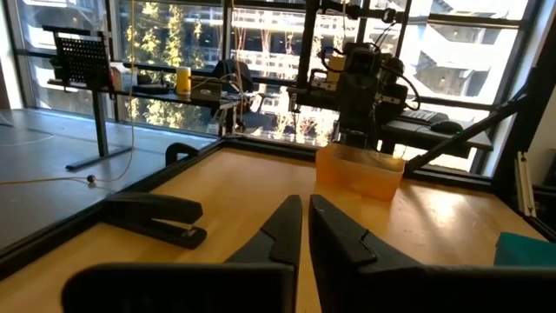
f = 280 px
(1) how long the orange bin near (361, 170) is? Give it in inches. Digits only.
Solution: 6.9
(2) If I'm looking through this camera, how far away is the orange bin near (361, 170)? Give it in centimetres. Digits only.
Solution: 59.1
